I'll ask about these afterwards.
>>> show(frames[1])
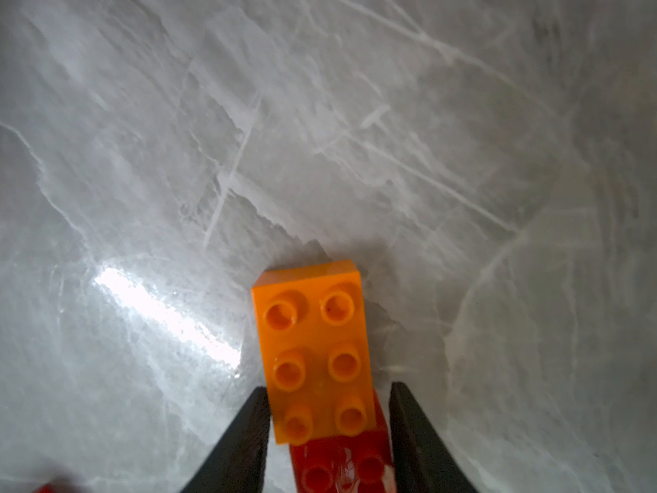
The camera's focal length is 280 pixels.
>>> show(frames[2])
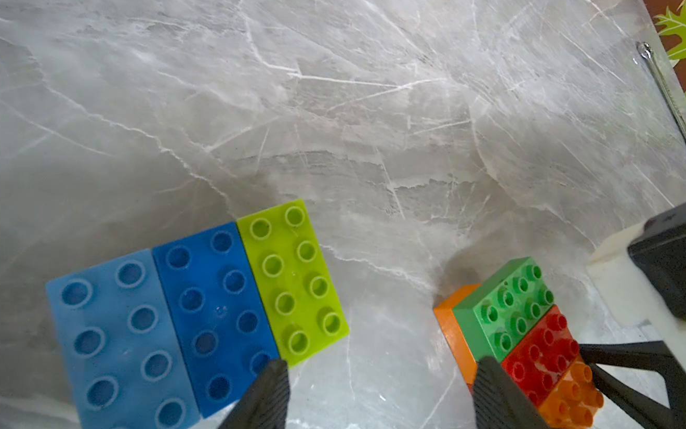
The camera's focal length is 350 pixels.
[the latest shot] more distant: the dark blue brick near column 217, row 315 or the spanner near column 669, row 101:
spanner
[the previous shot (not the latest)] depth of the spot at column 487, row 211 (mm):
100
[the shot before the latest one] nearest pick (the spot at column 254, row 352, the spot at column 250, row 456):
spot at column 250, row 456
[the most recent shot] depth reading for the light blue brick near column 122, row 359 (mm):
135
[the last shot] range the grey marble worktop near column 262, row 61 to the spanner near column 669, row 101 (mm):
561
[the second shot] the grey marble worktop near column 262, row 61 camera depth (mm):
224
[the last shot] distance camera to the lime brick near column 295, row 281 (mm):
164
